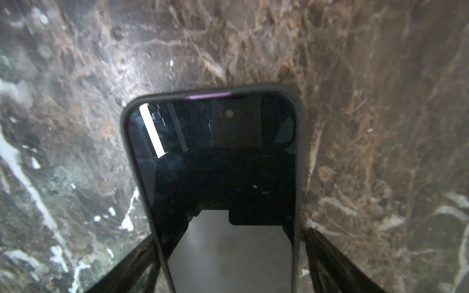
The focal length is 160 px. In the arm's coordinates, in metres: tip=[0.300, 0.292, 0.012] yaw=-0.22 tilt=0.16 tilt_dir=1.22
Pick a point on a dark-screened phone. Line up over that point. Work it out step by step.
Dark-screened phone: at (223, 165)
Spot straight below the gripper: (232, 238)
Gap right in the picture ≈ -0.005 m
Gap up in the picture ≈ 0.043 m
Picture right, in the arm's axes = (cos(yaw), sin(yaw)) = (cos(-0.22), sin(-0.22)) = (0.976, -0.218)
Picture up, in the arm's axes = (-sin(yaw), cos(yaw)) = (0.218, 0.976)
Move = gap right × picture right + gap up × picture up = -0.005 × (0.976, -0.218) + 0.043 × (0.218, 0.976) = (0.004, 0.043) m
Target = tip + move = (0.300, 0.292) + (0.004, 0.043) = (0.304, 0.335) m
Length of the move = √(0.004² + 0.043²) = 0.043 m
Already lined up (within 0.02 m)? 0.043 ≥ 0.02, so no
